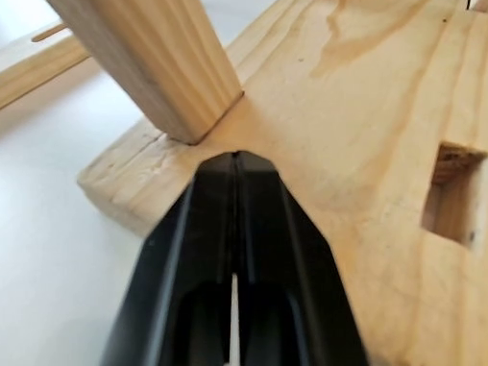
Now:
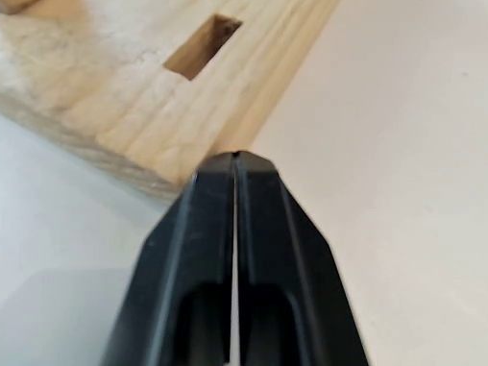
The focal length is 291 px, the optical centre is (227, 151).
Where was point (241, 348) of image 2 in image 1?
on the gripper
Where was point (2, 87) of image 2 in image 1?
hidden
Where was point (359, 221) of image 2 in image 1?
out of view
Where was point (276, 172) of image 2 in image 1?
on the gripper
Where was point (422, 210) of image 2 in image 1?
out of view
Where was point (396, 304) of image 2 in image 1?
out of view
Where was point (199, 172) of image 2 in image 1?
on the gripper
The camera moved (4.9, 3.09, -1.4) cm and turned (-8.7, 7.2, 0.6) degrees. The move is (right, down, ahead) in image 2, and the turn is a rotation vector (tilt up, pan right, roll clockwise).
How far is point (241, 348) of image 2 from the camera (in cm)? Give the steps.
In image 1: it moves with the camera, so can't triangulate
Depth by eye ≈ 6.4 cm
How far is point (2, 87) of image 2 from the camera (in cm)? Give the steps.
In image 1: hidden, so can't triangulate
Depth by eye ≈ 10.3 cm
